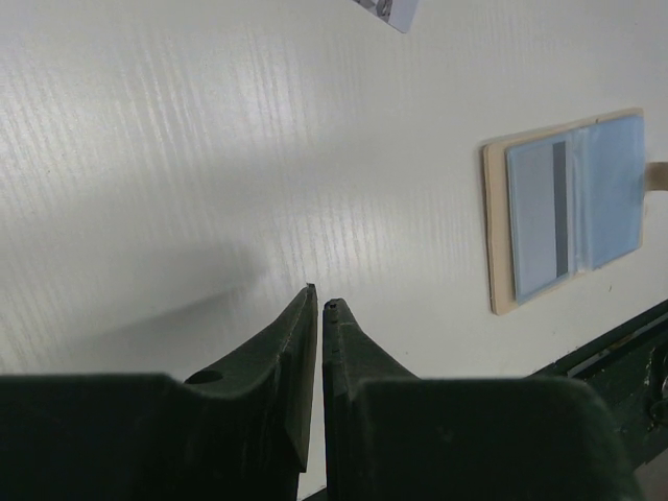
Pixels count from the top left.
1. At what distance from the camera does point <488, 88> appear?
221 mm, roughly.
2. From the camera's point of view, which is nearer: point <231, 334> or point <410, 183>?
Point <231, 334> is closer to the camera.
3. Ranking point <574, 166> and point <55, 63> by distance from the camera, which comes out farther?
It would be point <574, 166>.
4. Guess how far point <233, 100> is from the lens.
Around 163 mm.
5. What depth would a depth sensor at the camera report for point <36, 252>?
Point <36, 252> sits about 142 mm away.
